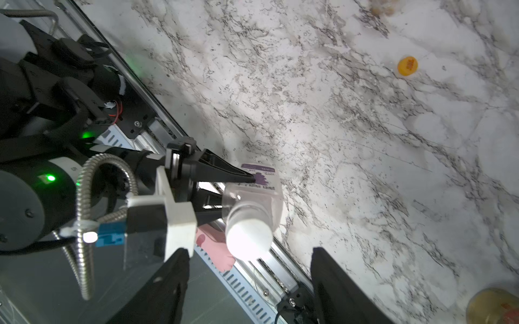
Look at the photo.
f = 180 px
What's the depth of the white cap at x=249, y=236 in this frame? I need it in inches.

Close to 5.7 inches.

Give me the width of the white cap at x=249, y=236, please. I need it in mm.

Around 37 millimetres, I'd say.

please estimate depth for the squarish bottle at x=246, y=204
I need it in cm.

Roughly 16.1 centimetres.

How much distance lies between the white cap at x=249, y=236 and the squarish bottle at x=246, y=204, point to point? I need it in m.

Approximately 0.026 metres.

